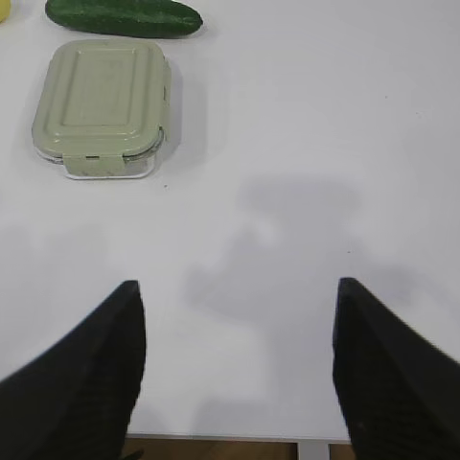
Please work out how wide the lunch box is. (Unit: cm)
11.1 cm
How far from the camera would you say the lunch box is? (Unit: cm)
39.4 cm
